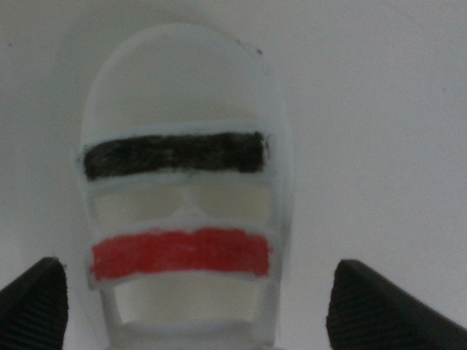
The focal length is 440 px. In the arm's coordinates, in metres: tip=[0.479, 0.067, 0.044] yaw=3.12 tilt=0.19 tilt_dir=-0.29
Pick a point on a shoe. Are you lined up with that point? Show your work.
Shoe: pixel (178, 194)
Going straight down, the gripper lands at: (197, 291)
Offset right in the picture ≈ -0.008 m
Offset up in the picture ≈ 0.026 m
Picture right, in the arm's axes = (cos(yaw), sin(yaw)) = (cos(3.12), sin(3.12)) = (-1.000, 0.022)
Picture up, in the arm's axes = (-sin(yaw), cos(yaw)) = (-0.022, -1.000)
Move = offset right × picture right + offset up × picture up = -0.008 × (-1.000, 0.022) + 0.026 × (-0.022, -1.000) = (0.007, -0.026) m
Target = tip + move = (0.479, 0.067) + (0.007, -0.026) = (0.486, 0.041) m
Distance to move = √(0.007² + (-0.026)²) = 0.027 m
Lined up (within 0.02 m)? 0.027 ≥ 0.02, so no
